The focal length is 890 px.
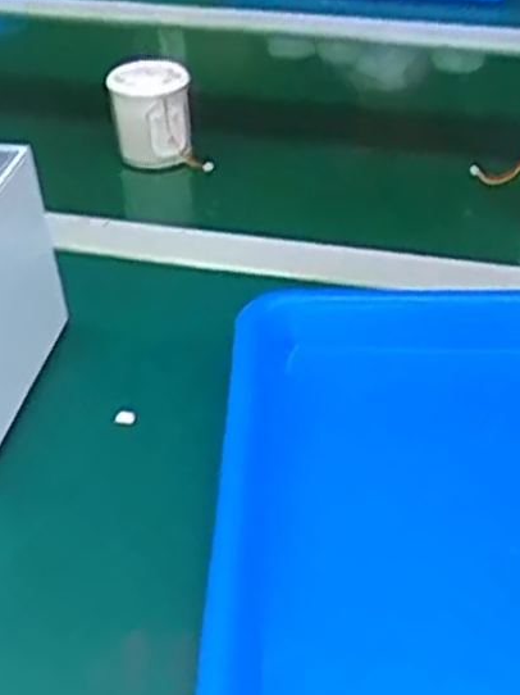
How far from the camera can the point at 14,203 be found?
1.474 feet

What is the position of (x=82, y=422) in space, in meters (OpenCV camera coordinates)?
(-0.090, 0.040, 0.462)

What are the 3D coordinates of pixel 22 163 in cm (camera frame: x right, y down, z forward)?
(-11.3, -8.4, 45.6)

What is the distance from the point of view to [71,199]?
3.728ft

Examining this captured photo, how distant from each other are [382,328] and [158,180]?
296 millimetres

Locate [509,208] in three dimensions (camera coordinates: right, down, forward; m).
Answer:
(0.171, -0.091, 0.633)

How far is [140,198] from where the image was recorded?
0.735 meters

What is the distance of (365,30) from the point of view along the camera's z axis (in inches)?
34.48

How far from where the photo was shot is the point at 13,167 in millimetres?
449

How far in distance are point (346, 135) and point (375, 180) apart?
0.042 metres

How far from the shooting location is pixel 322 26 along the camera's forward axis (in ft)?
2.966

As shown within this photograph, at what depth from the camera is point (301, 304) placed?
492 millimetres

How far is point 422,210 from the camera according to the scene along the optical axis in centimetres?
73.0

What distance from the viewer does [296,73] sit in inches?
43.90
